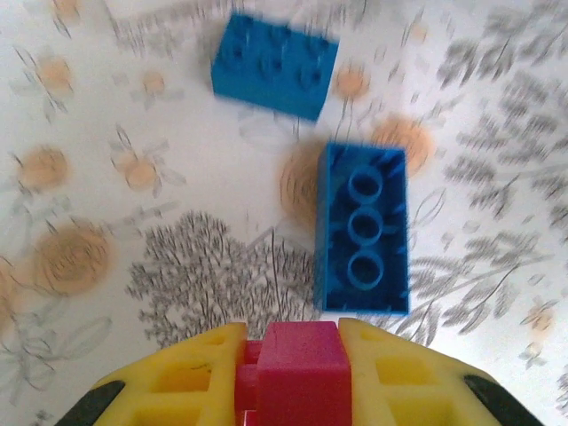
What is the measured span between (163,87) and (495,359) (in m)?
0.186

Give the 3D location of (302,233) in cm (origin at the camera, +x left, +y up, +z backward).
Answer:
(-0.6, -0.9, -14.7)

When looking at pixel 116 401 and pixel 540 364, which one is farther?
pixel 540 364

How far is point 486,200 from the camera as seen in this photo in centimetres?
16.0

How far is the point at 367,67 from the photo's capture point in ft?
0.549

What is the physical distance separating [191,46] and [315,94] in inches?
2.59

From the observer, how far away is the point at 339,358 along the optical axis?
70 mm

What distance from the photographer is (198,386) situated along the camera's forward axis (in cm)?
7.3

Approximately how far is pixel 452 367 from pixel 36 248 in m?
0.147

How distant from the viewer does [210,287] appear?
5.43 inches

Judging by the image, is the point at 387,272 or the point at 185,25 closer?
the point at 387,272

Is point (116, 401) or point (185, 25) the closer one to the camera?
point (116, 401)

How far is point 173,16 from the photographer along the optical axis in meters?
0.161

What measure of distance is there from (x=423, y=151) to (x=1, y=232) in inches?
7.14

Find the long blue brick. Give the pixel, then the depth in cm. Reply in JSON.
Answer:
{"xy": [363, 229], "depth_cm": 13.1}

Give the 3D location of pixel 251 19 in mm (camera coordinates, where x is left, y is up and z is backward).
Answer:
(15, 80, -141)

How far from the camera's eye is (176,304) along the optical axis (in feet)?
0.443

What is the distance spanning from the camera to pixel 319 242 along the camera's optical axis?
5.23 inches
